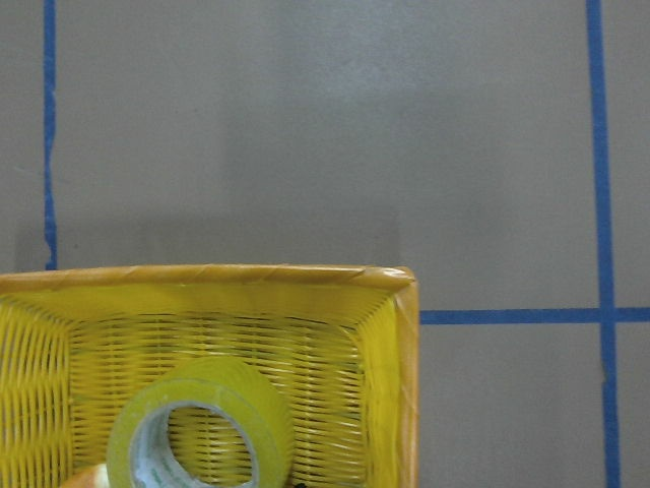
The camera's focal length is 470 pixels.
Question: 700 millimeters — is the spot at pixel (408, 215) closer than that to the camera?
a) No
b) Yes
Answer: b

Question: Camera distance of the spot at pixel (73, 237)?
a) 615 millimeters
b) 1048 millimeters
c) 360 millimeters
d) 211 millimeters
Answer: c

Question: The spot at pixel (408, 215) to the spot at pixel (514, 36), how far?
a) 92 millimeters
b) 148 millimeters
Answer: b

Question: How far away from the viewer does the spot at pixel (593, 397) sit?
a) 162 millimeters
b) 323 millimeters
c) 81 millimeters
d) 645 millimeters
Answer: b

